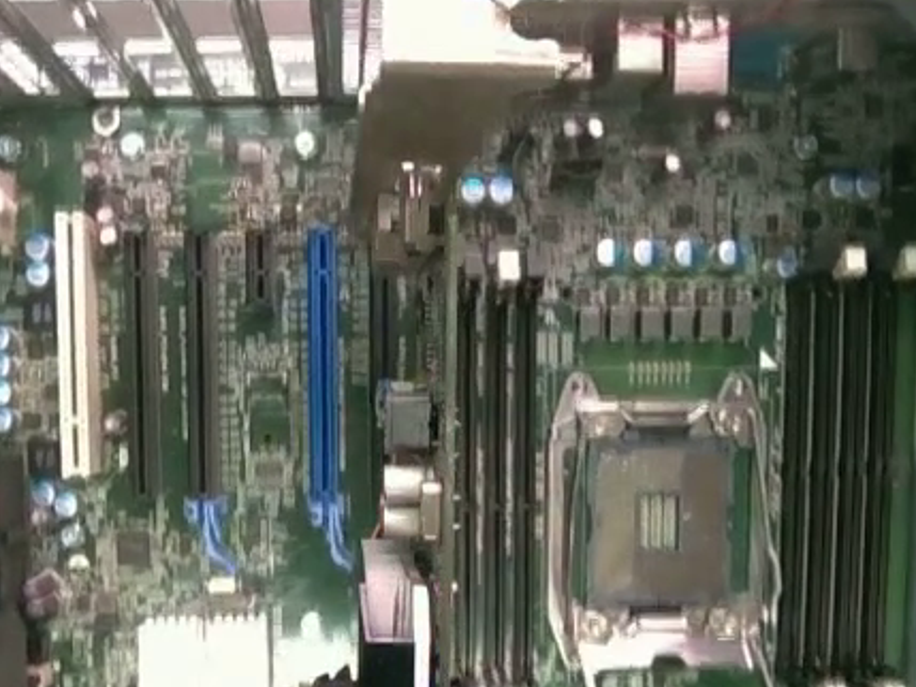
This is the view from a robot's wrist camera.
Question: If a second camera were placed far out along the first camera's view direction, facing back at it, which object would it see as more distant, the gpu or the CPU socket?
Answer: the gpu

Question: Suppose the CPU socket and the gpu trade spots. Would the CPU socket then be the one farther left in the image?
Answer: yes

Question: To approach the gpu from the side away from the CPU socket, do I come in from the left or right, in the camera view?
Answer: left

